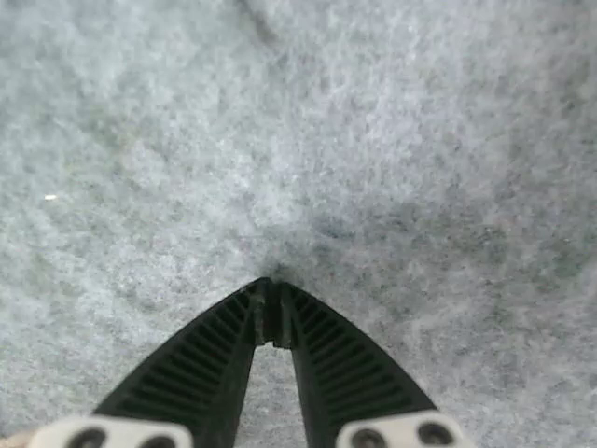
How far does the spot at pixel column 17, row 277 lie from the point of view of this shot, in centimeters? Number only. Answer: 12.5
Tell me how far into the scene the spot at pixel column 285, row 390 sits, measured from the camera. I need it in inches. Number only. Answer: 5.5
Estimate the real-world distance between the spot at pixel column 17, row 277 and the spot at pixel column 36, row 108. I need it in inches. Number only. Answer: 2.0
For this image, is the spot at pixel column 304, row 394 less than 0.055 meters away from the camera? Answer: no
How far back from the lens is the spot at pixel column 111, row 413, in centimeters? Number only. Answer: 7.5
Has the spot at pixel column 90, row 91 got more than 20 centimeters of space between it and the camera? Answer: no
